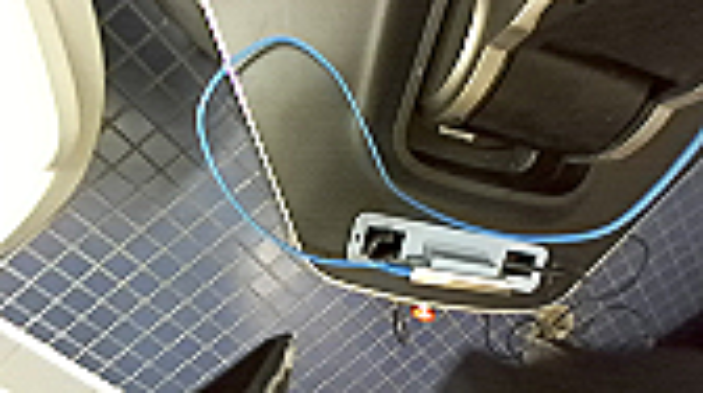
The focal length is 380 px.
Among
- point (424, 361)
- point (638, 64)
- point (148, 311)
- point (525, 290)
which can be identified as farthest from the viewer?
point (424, 361)

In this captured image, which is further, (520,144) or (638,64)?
(520,144)

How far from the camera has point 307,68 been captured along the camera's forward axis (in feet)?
1.060

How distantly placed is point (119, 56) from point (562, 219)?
0.662 meters

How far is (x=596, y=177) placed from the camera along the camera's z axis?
0.398 metres

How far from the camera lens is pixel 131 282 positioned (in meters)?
0.701

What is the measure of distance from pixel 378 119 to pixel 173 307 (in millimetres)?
607

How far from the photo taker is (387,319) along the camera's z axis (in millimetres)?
854

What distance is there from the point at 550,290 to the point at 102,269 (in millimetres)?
724

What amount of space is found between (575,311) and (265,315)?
785 millimetres

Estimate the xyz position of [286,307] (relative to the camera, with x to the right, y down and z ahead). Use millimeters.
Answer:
(-126, 212, 789)

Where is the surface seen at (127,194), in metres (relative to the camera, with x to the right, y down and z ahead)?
(-0.380, -0.022, 0.650)

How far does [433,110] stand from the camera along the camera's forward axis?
304 millimetres

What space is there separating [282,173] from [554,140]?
234 millimetres

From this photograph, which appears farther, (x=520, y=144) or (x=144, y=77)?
(x=144, y=77)

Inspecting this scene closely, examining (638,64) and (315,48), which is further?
(315,48)

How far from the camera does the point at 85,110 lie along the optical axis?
21.9 centimetres

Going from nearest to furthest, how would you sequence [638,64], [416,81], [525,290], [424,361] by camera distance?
[638,64] < [416,81] < [525,290] < [424,361]

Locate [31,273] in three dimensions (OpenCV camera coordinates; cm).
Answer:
(-55.8, 11.9, 65.9)

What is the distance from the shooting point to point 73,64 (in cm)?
20.4

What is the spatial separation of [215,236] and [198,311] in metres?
0.168

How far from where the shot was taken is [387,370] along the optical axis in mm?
908

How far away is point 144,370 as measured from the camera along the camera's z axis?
77.1cm
